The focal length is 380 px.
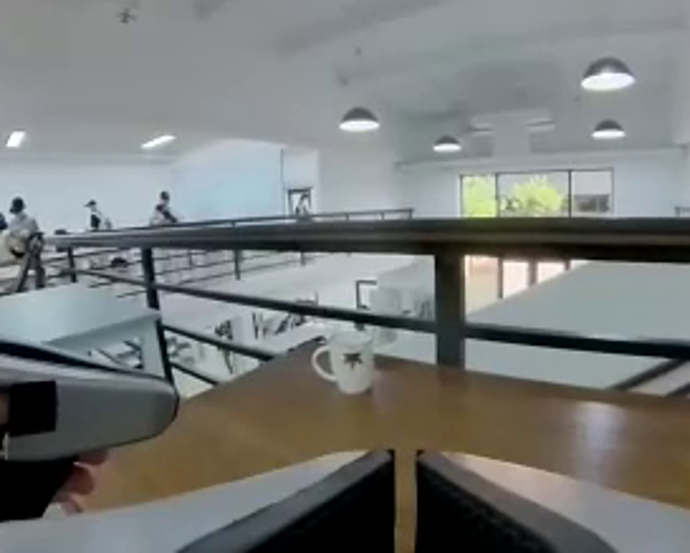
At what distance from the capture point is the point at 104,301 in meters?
1.567

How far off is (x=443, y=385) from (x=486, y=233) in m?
0.308

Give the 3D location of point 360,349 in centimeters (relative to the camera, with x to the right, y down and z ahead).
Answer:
(2.4, 12.4, 64.1)

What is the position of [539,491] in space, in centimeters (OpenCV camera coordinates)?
(4.3, 5.0, 7.4)

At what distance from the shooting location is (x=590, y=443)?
0.425 m

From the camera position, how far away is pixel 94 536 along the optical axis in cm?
6.0

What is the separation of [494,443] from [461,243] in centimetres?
41.5

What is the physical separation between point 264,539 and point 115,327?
4.569 ft

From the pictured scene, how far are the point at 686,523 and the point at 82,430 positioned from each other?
0.166m

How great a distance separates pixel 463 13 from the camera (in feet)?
12.169

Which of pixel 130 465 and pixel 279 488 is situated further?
pixel 130 465

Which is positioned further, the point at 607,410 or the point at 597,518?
the point at 607,410

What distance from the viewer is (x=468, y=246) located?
2.468 ft

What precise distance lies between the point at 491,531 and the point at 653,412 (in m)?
0.601

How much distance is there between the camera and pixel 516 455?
0.434 meters

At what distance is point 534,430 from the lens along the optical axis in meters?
0.478

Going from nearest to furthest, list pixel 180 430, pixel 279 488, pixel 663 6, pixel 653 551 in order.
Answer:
pixel 653 551, pixel 279 488, pixel 180 430, pixel 663 6

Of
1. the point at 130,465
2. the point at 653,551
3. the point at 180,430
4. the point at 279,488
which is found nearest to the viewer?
the point at 653,551

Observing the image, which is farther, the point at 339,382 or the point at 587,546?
the point at 339,382

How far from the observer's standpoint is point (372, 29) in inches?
164.17

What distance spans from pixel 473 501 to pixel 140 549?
0.069m

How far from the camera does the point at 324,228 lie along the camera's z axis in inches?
38.80

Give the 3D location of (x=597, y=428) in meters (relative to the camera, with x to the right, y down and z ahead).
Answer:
(0.352, 0.222, 0.453)
